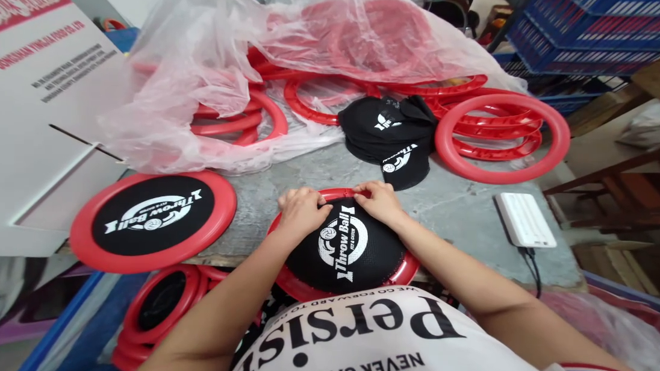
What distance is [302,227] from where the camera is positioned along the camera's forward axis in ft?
1.01

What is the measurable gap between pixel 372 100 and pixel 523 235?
0.58 m

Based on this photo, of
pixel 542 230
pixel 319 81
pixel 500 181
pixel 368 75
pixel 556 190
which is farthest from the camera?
pixel 556 190

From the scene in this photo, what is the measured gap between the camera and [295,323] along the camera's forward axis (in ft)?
0.60

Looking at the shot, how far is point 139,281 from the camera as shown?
2.442 ft

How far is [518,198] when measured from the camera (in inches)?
14.99

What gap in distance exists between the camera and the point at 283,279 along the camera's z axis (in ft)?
1.06

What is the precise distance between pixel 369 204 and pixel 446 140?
0.31 metres

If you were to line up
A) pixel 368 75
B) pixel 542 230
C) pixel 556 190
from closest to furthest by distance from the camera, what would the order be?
1. pixel 542 230
2. pixel 368 75
3. pixel 556 190

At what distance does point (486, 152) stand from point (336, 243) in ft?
1.60

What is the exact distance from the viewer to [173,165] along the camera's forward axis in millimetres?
416

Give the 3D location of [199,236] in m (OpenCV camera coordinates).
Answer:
(-0.256, 0.135, 0.377)

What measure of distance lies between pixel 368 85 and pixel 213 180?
0.57 meters

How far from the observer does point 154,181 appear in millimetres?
446

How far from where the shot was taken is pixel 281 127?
536 millimetres

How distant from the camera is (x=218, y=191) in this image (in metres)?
0.43

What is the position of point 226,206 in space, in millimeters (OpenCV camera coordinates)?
(-220, 61, 414)

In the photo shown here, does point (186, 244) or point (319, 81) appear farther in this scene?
point (319, 81)

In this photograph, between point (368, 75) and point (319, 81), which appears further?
point (319, 81)

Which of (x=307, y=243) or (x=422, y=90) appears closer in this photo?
(x=307, y=243)

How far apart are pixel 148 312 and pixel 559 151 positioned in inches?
54.78

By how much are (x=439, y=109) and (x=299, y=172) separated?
43.5 centimetres

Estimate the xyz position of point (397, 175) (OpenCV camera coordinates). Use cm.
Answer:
(16.5, -3.1, 45.4)
